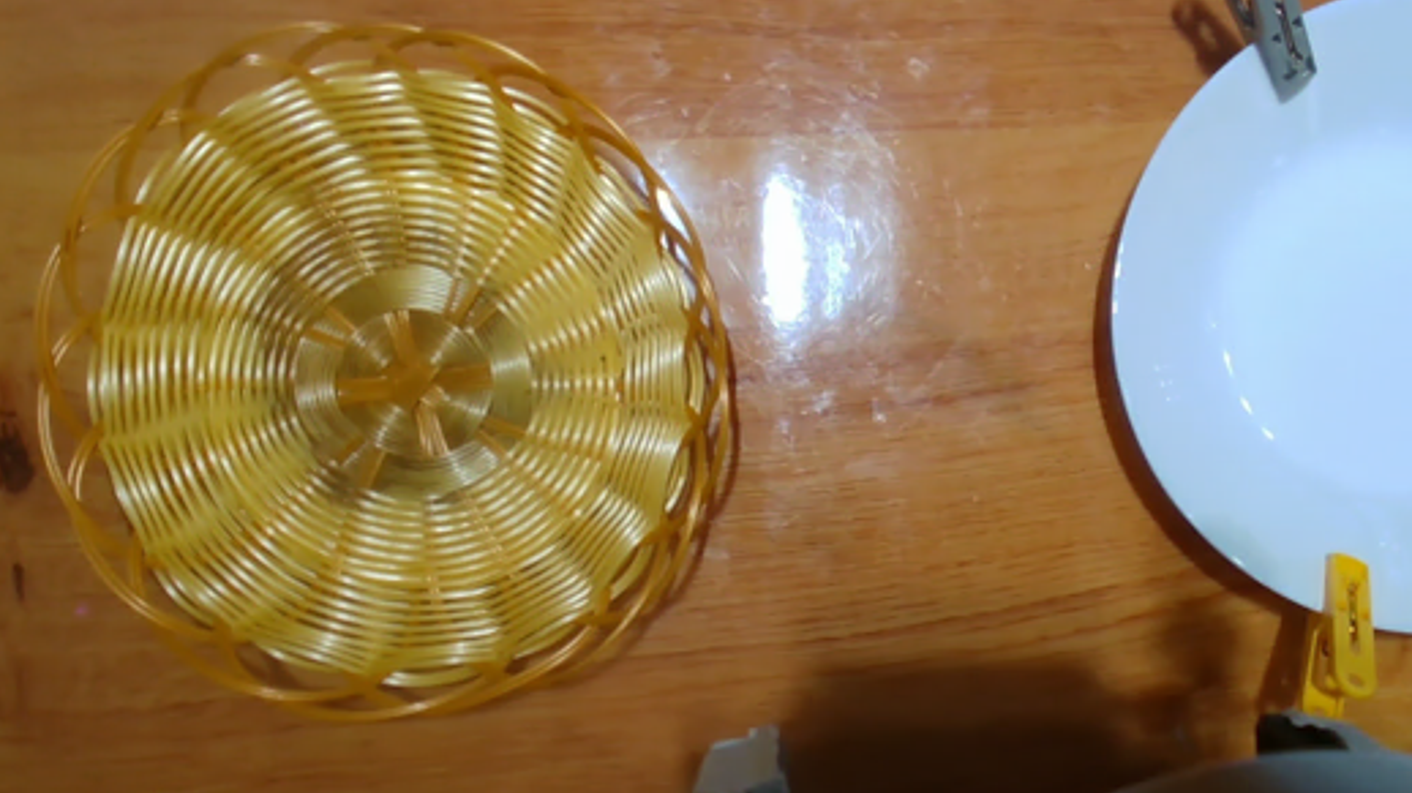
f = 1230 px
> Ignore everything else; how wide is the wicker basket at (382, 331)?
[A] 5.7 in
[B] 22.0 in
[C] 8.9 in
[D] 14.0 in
C
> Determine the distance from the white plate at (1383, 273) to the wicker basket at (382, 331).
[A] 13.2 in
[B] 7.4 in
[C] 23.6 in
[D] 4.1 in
A
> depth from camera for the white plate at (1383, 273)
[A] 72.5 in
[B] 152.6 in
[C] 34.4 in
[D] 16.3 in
D
